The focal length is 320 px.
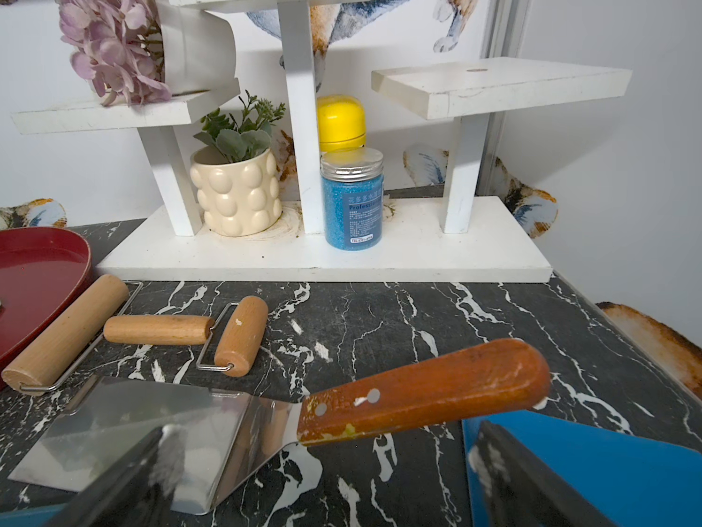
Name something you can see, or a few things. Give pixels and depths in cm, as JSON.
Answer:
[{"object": "wooden roller", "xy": [157, 329], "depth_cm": 24.4}, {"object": "table", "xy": [379, 327], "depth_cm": 27.2}, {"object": "spatula", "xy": [423, 392], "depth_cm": 13.4}]

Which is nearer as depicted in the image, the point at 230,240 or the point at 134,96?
the point at 134,96

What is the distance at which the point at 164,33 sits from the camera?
0.220 meters

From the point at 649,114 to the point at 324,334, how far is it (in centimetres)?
33.6

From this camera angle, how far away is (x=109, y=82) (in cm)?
22.2

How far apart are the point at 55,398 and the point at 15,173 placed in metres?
0.392

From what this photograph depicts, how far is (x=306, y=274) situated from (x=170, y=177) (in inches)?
7.08

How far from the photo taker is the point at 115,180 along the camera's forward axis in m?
0.448

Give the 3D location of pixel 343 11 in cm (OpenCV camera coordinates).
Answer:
(-1.1, -30.7, 41.0)

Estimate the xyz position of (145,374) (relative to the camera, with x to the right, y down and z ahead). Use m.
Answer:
(-0.163, 0.081, 0.239)

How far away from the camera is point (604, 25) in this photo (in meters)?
0.336

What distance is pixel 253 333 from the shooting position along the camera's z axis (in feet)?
0.776

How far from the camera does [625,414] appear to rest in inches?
8.50

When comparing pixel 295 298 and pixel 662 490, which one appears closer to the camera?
pixel 662 490

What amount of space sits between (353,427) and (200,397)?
0.136 meters

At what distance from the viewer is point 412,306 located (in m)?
0.292

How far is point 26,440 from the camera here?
0.198 m

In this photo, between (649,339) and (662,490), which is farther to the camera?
(649,339)
